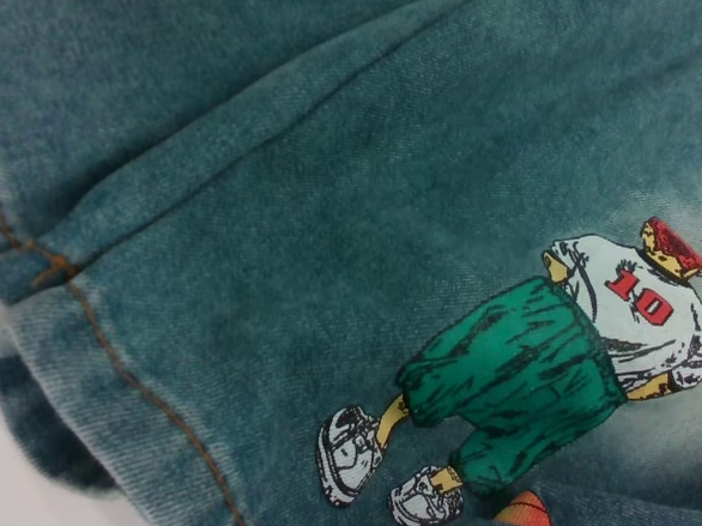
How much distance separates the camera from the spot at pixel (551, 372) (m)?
approx. 0.211 m
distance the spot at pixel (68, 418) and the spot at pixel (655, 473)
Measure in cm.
approx. 17.5 cm
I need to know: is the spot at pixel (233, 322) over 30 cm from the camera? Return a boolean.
false
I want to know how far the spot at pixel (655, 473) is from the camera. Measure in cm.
approx. 22.9 cm
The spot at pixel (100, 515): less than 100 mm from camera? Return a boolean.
false
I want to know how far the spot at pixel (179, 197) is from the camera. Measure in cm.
approx. 17.8 cm
